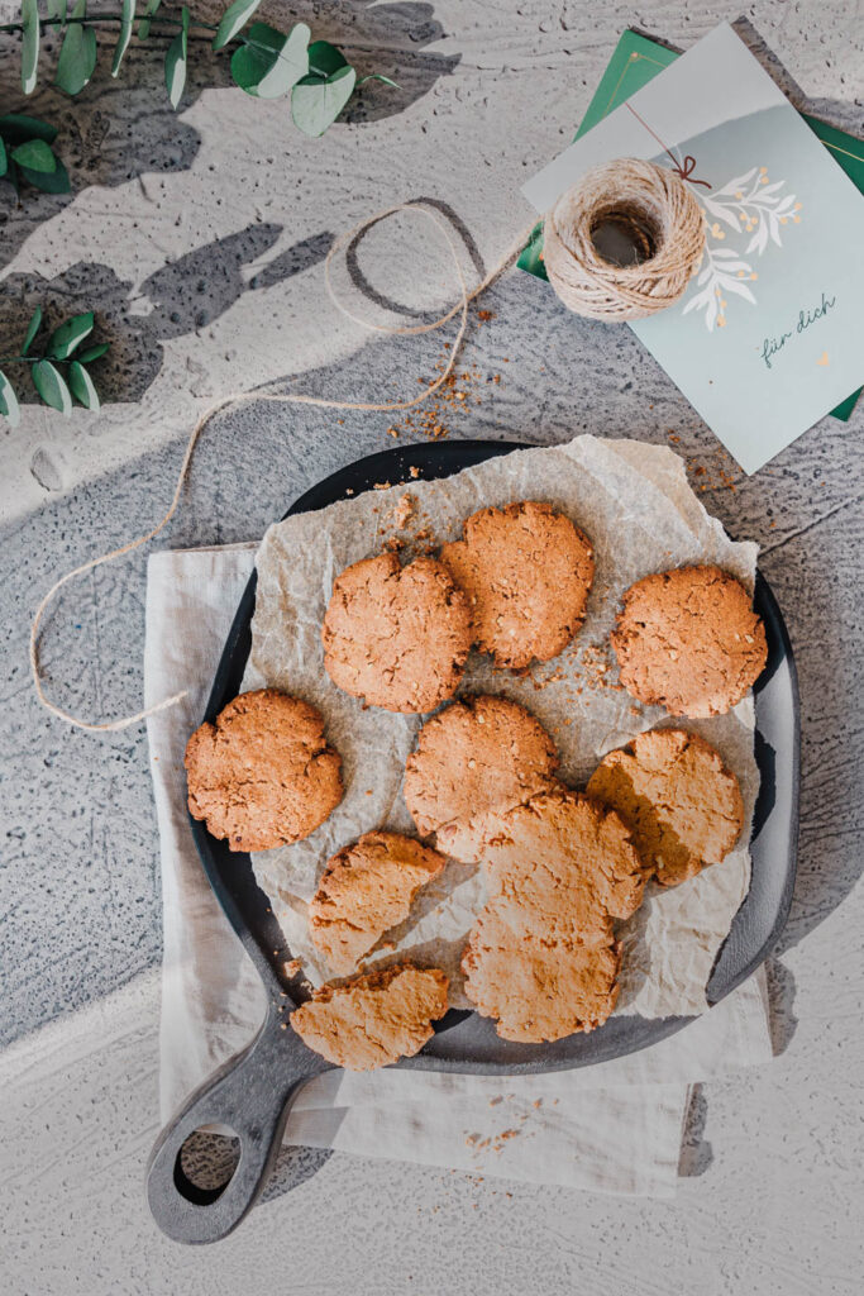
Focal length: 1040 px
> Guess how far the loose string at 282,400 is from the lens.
17.3 inches
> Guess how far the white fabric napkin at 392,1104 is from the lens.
17.7 inches
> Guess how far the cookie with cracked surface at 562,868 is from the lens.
15.8 inches
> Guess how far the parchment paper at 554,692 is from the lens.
16.5 inches
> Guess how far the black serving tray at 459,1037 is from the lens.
16.5 inches
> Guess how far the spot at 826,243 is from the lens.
16.9 inches
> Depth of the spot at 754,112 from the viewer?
16.9 inches
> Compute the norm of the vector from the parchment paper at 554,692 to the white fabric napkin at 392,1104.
7.6 inches
